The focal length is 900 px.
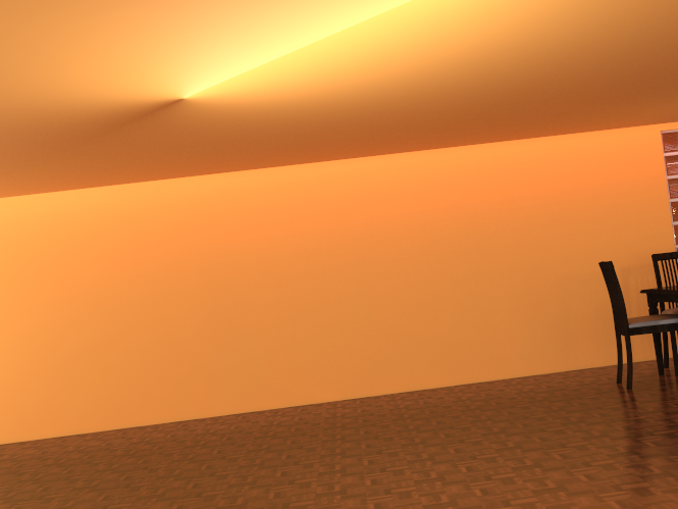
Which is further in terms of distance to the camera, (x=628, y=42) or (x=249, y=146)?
(x=249, y=146)

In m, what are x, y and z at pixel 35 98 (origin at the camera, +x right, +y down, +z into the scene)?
(-1.15, -0.59, 3.52)

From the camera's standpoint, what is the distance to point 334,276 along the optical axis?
22.0 ft

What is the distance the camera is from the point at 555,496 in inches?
130

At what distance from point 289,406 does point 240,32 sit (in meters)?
4.20

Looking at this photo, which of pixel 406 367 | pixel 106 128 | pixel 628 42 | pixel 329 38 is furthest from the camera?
pixel 406 367

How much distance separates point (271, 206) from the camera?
673 centimetres

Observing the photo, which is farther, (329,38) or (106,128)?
(106,128)

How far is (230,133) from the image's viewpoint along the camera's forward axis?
15.6ft

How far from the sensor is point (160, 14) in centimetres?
265

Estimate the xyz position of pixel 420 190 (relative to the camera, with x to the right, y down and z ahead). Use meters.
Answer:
(0.61, -0.48, 6.73)

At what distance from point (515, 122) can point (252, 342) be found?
2.55 metres

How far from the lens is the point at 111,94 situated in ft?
11.8

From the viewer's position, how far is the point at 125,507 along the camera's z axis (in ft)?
13.4

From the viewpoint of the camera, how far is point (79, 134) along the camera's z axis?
4332mm

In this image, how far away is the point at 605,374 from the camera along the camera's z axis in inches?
246

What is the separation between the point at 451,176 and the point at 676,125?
1771 mm

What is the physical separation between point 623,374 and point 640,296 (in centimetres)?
83

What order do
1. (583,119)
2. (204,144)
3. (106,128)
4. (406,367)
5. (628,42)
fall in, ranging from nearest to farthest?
(628,42)
(106,128)
(204,144)
(583,119)
(406,367)

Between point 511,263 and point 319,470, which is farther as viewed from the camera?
point 511,263

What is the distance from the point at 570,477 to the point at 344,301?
333 cm

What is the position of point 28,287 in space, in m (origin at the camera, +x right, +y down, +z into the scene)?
(-2.25, 0.24, 6.72)

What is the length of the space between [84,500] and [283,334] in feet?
8.33
